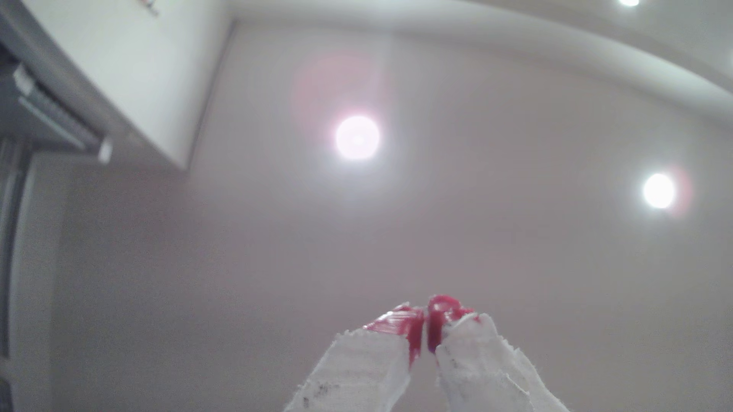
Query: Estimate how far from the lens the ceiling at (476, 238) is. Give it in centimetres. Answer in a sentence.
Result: The ceiling at (476, 238) sits about 89.3 cm away.
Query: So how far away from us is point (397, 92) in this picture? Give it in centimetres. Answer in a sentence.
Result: I'd say 92.9 cm.
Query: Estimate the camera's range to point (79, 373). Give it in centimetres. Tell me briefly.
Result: Depth: 73.8 cm.
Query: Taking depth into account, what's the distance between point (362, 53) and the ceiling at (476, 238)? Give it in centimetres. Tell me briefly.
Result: About 44.4 cm, straight-line.
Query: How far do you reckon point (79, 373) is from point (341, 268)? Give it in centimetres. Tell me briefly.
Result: Best guess: 63.6 cm.
